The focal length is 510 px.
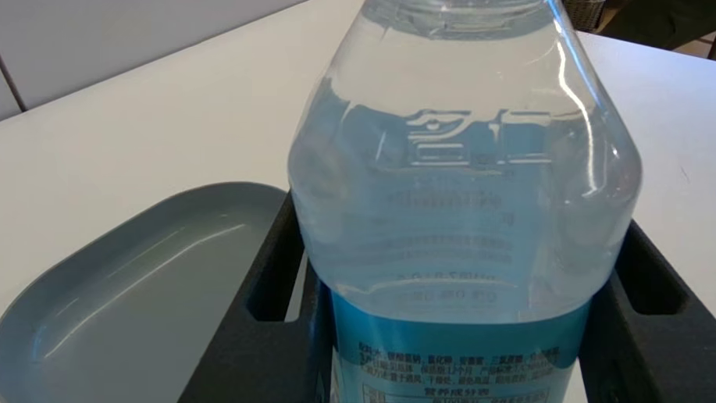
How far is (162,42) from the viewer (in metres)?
0.452

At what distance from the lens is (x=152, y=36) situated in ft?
1.446

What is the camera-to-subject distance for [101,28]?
404mm

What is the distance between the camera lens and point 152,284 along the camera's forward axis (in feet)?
0.800

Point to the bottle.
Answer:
[464,209]

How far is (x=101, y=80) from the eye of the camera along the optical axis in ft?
1.391

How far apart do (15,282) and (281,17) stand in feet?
1.219

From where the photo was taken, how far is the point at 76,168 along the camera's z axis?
0.332 m

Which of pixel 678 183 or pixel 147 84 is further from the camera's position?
pixel 147 84

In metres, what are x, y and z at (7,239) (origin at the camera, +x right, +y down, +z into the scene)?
(-0.182, 0.019, 0.282)

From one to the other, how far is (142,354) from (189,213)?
0.076 metres

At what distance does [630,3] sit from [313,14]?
1.137 metres

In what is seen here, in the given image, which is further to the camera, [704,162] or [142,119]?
[142,119]

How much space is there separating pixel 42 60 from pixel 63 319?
24.2cm

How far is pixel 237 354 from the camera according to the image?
0.243ft

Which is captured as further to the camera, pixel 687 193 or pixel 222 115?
pixel 222 115

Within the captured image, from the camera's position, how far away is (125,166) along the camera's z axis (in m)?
0.331

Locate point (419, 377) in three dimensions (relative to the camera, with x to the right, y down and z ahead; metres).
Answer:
(0.010, 0.028, 0.080)
